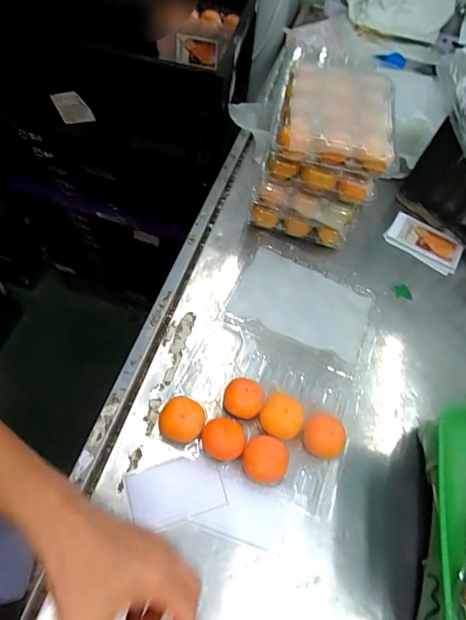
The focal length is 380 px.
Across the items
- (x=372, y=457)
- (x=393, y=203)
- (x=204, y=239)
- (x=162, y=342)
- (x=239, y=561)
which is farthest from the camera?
(x=393, y=203)

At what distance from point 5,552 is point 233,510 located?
8.66 inches

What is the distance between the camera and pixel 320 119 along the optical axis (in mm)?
530

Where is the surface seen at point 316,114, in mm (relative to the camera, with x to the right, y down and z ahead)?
(116, -274, 526)

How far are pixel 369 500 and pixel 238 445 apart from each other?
0.559 feet

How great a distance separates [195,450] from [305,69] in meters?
0.579

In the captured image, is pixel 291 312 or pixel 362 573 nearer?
pixel 362 573

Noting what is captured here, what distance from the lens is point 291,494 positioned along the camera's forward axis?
434 mm

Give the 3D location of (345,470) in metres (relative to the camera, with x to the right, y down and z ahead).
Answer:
(0.134, 0.191, 0.449)

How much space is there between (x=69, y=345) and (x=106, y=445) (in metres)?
1.124

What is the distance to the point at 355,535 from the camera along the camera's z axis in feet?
1.388

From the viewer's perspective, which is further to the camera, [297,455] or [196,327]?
[196,327]

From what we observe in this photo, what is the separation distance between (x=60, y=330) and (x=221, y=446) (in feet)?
3.983

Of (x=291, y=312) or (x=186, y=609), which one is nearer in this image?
(x=186, y=609)

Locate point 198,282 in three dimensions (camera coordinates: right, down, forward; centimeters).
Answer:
(-5.2, -4.2, 57.1)

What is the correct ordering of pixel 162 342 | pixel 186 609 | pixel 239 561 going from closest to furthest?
1. pixel 186 609
2. pixel 239 561
3. pixel 162 342

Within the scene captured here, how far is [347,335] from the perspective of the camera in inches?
20.99

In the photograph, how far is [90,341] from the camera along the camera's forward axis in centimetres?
146.8

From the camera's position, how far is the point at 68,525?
257mm

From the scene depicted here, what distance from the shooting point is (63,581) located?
0.772 ft

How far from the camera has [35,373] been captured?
1.419 metres

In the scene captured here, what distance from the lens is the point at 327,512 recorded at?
1.410 ft

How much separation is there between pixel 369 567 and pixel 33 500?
0.355 m
